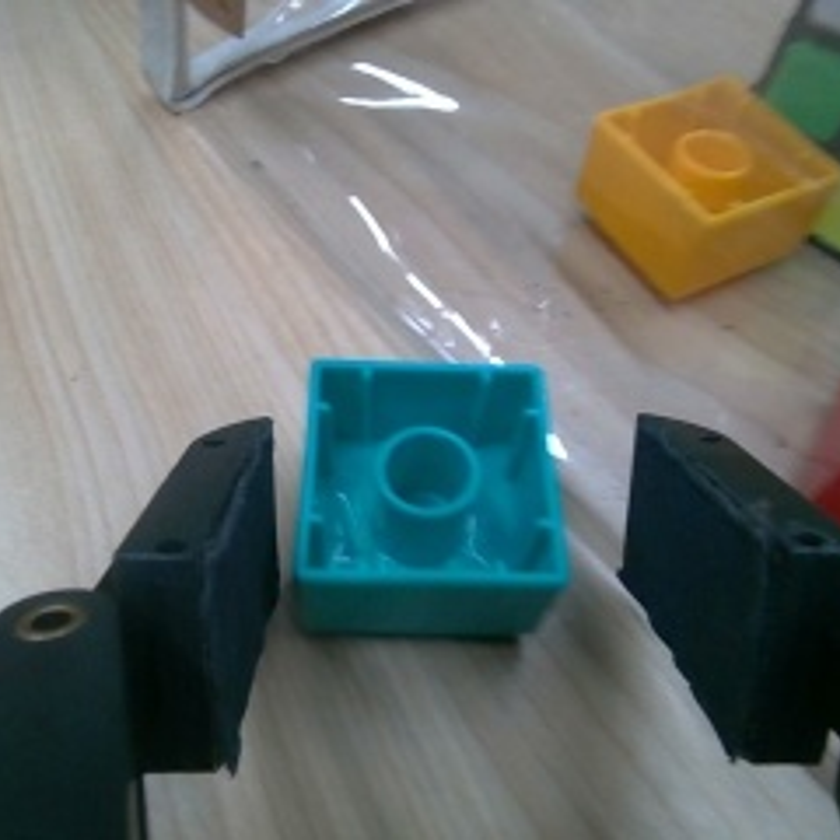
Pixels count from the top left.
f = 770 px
Input: From this photo, how wide is the orange block at (708,183), in mm?
Output: 39
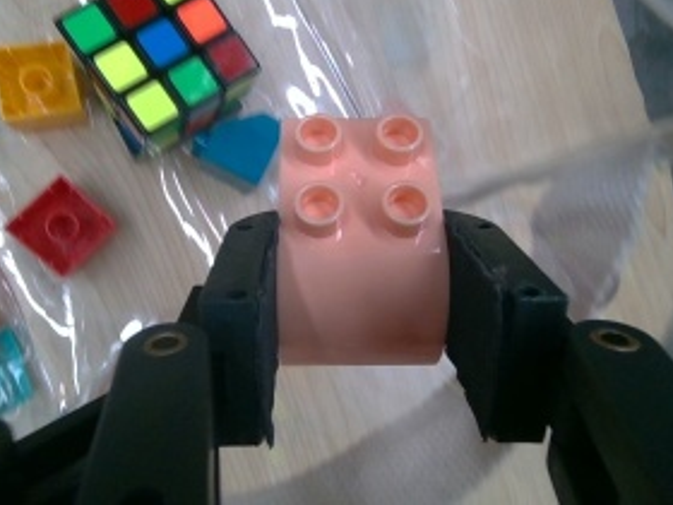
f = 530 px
Input: From this photo, how wide is the pink brick at (361,234), in mm?
Output: 31
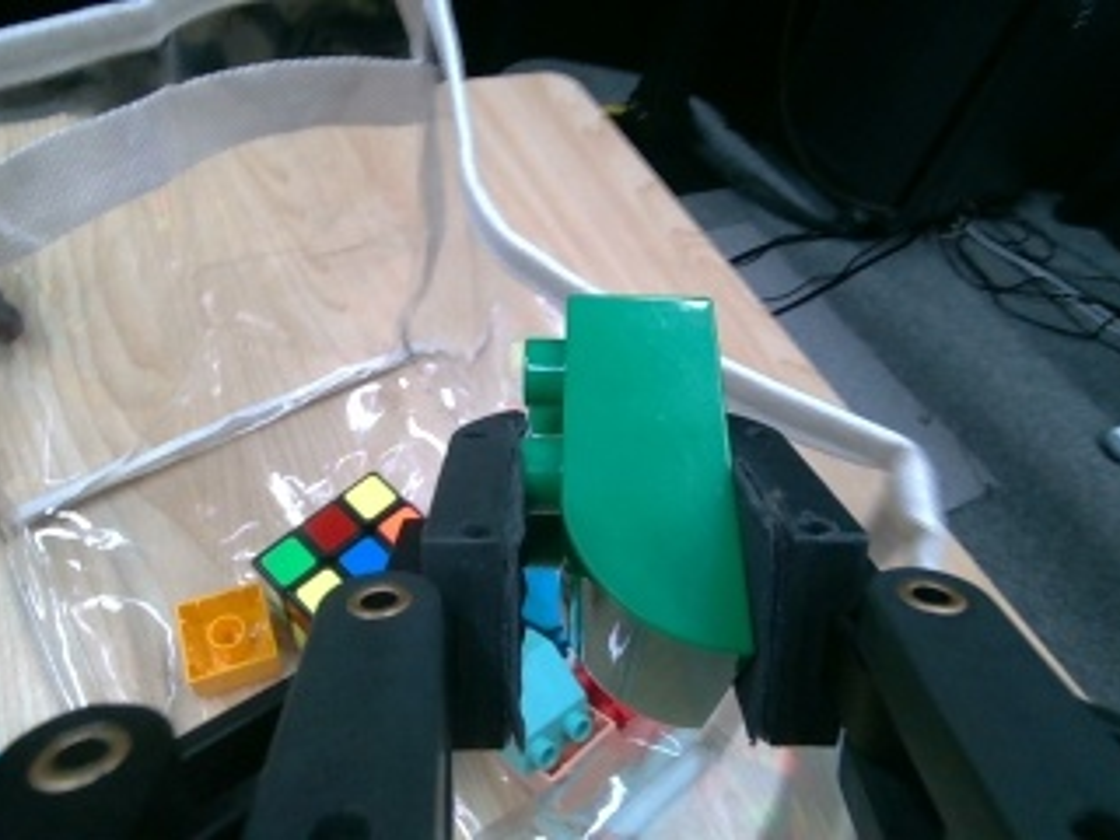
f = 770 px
Input: From this photo, how wide is the curved green plastic brick at (645,467), in mm?
Output: 19
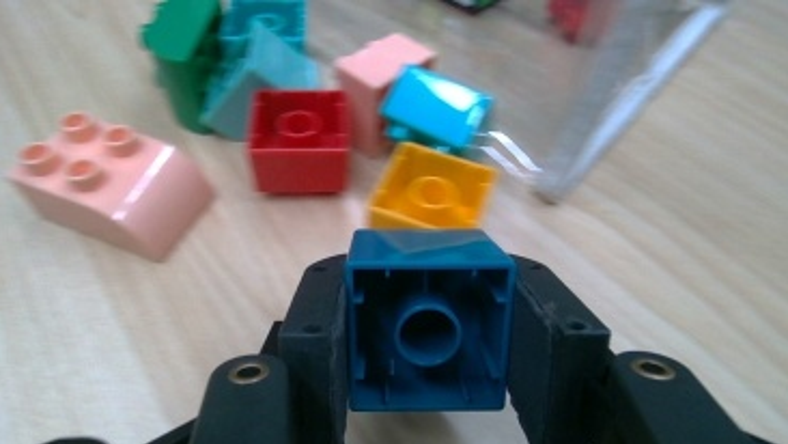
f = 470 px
Input: From this photo, how wide is the red block at (298,147), in mm?
Output: 32
